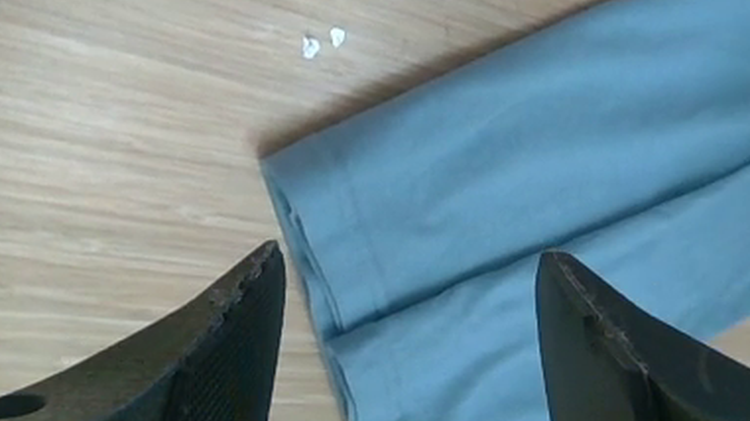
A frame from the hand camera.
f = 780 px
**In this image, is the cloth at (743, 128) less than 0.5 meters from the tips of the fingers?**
Yes

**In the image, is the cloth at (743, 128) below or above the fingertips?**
Above

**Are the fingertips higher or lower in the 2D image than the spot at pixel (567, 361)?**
Higher

